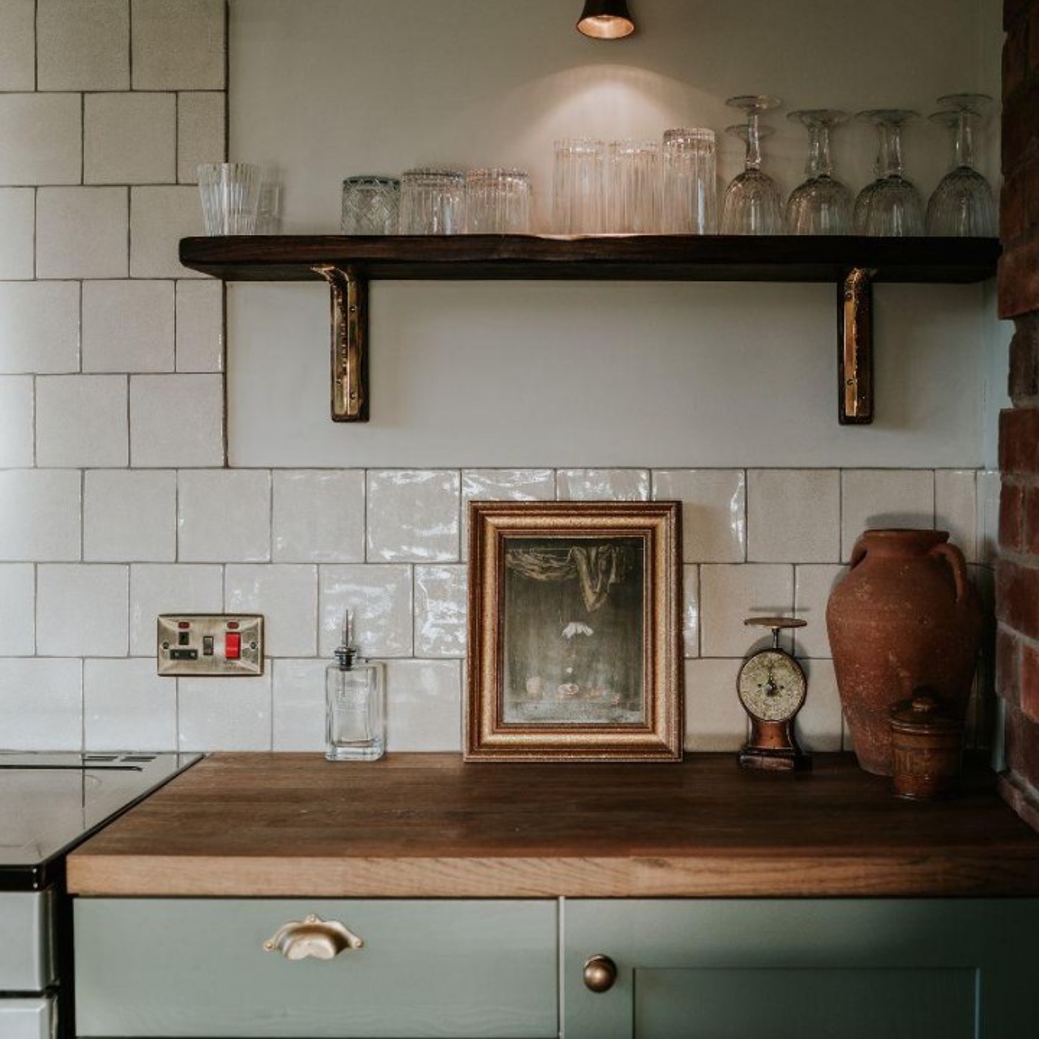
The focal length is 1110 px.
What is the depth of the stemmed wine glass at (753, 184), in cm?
189.6
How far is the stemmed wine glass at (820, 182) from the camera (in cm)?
190.9
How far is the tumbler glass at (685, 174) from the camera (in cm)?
190.3
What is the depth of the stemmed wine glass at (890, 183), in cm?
189.4
